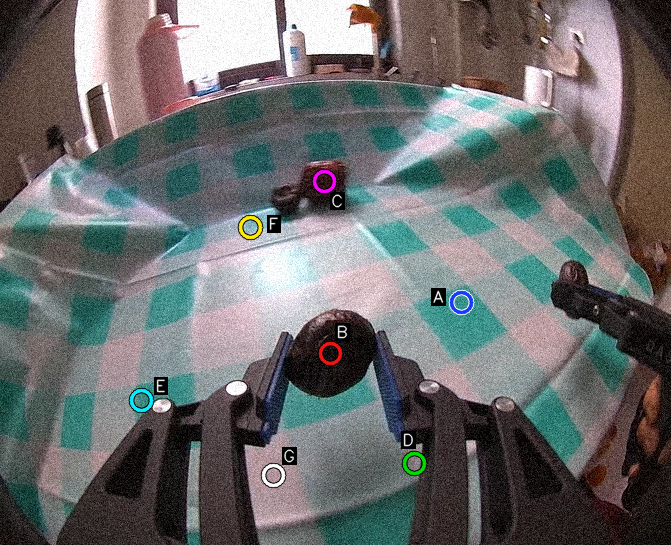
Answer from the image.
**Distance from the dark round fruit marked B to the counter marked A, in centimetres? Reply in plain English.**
approx 13.5 cm

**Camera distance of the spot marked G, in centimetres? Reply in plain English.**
Estimated at 10.6 cm.

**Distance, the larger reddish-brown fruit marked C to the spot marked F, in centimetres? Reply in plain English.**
About 10.7 cm apart.

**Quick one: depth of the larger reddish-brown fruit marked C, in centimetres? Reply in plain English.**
Its depth is about 30.4 cm.

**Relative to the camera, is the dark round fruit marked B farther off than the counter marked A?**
no

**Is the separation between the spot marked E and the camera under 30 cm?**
yes

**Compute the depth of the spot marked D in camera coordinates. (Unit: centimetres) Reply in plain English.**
10.6 cm or so.

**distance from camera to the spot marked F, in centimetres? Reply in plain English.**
Roughly 29.9 cm from the viewpoint.

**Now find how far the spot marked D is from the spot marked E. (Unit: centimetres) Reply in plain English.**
About 18.7 cm, straight-line.

